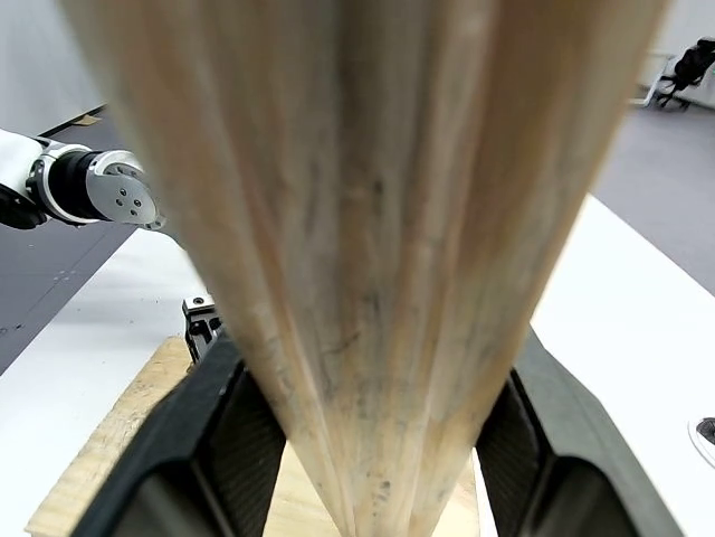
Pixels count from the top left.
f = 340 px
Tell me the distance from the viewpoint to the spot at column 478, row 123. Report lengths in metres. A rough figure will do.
~0.04 metres

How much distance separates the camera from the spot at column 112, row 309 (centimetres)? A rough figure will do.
~34 centimetres

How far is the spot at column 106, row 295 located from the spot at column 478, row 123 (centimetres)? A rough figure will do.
~43 centimetres

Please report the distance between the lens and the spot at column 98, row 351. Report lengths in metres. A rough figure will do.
~0.30 metres

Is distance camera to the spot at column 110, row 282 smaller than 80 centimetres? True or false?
true

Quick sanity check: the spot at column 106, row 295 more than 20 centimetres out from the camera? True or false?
true

